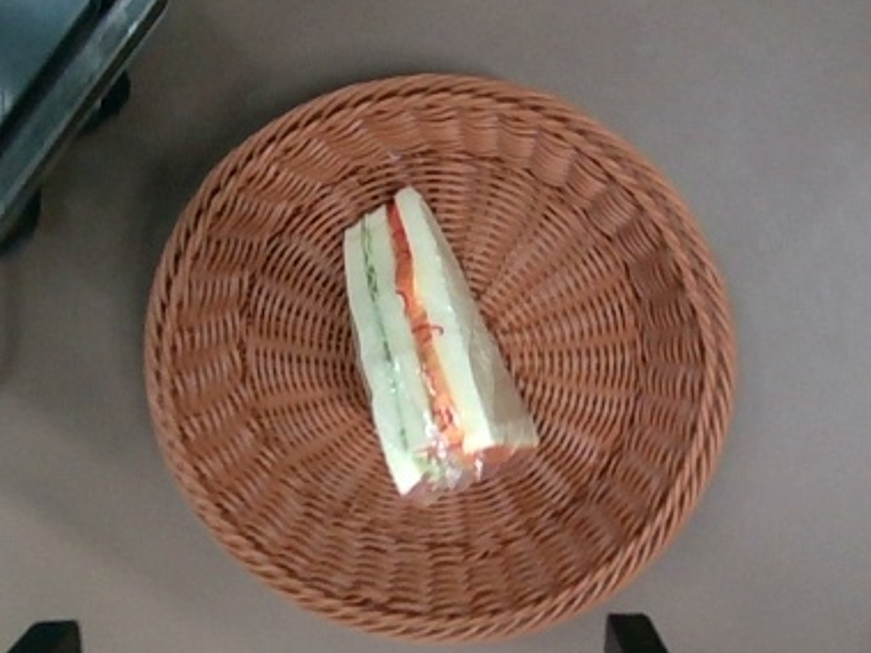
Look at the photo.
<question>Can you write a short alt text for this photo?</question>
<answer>A wrapped sandwich rests in a round woven basket on a grey surface, seen from above.</answer>
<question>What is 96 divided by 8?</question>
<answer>96 divided by 8 is 12.</answer>
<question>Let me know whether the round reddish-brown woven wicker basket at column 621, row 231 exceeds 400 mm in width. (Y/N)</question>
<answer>N</answer>
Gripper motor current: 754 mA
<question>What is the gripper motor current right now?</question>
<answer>The gripper motor current is 754 mA.</answer>
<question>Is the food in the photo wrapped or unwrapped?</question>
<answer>It is wrapped in clear plastic.</answer>
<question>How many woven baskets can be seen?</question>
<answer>There is one woven basket.</answer>
